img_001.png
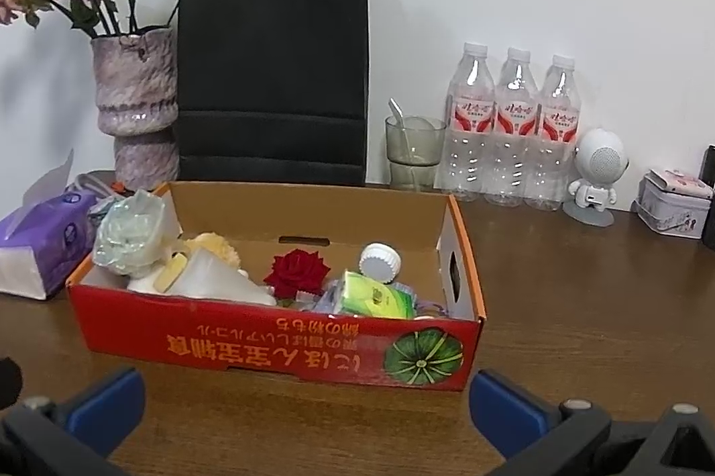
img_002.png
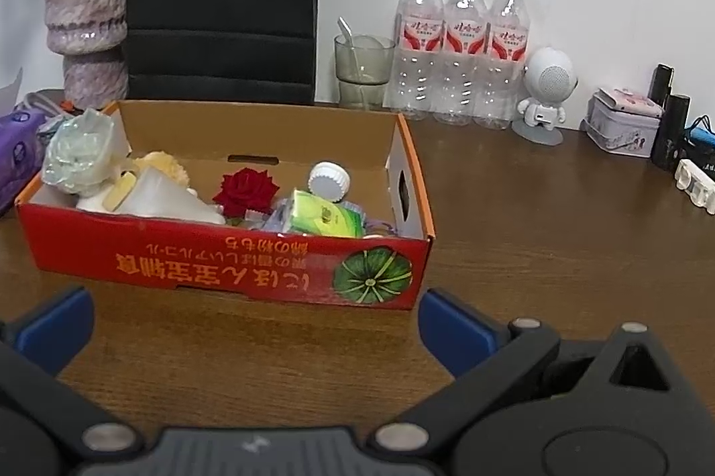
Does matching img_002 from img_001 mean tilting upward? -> No.
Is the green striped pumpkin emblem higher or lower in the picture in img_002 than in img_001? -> Higher.
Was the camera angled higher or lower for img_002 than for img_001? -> Lower.
